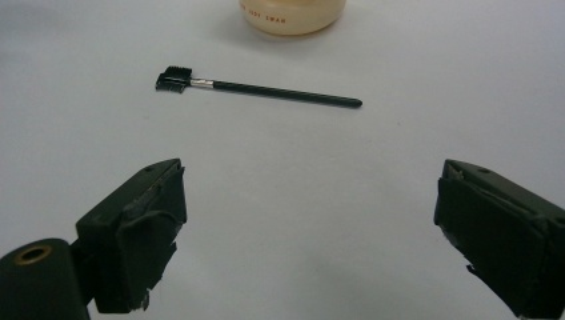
The pot at (293, 15) — depth? -> About 24.3 centimetres
What's the depth of the brush at (257, 90) in this frame? -> About 22.3 centimetres
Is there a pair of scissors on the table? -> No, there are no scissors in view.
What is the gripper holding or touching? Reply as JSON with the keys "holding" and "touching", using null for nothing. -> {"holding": null, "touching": null}
If I'm looking through this camera, how far away is pixel (403, 151)? -> About 18.6 centimetres
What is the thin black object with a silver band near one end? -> It is a small grooming brush, like one used for brows or lashes.
What's the 3D distance the brush at (257, 90) to pixel (296, 75)? -> About 3.6 centimetres
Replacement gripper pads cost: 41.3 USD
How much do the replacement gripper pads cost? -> 41.3 USD
